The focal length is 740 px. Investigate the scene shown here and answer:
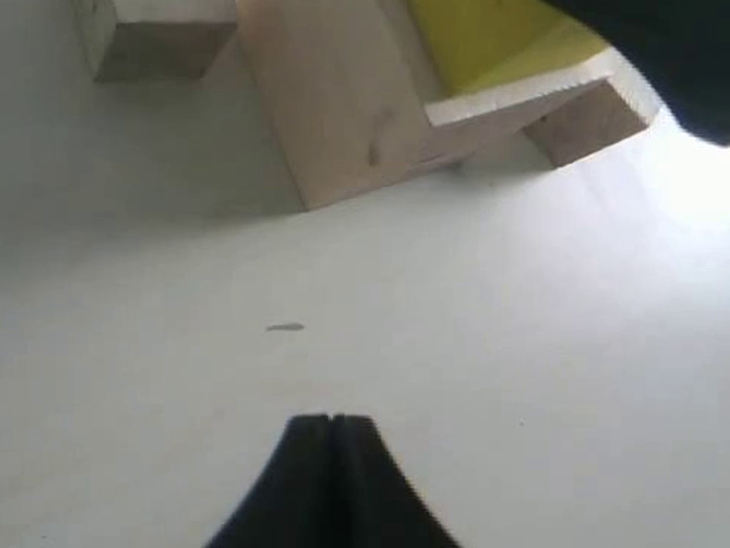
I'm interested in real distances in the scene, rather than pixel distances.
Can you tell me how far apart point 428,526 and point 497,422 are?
21.1 centimetres

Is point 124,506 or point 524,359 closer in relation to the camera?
point 124,506

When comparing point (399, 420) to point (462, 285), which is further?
point (462, 285)

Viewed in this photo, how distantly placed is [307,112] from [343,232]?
0.160 feet

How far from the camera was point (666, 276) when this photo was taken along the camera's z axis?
1.163 ft

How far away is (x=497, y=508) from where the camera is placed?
28.0 centimetres

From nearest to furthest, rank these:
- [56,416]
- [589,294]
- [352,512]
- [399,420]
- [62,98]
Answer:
[352,512], [56,416], [62,98], [399,420], [589,294]

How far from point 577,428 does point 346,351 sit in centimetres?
10.9

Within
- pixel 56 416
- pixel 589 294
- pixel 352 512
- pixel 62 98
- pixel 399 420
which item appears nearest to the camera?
pixel 352 512

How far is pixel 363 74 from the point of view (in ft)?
0.71

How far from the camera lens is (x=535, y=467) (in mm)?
293

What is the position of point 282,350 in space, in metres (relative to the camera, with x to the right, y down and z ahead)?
(-0.028, 0.026, 0.251)

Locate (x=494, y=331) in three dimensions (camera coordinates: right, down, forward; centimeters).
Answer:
(5.1, 2.3, 29.8)

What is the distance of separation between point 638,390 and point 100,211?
0.774 ft

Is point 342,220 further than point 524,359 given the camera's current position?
No

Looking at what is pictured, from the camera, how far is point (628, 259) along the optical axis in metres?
0.34

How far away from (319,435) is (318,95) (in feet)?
0.51

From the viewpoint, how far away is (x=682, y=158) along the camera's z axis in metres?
0.38

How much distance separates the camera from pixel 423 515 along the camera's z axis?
87mm

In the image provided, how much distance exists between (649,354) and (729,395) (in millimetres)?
52

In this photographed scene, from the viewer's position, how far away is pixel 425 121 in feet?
0.66

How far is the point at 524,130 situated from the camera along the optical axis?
327 millimetres

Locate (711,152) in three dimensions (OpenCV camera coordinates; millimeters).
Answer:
(176, -62, 391)
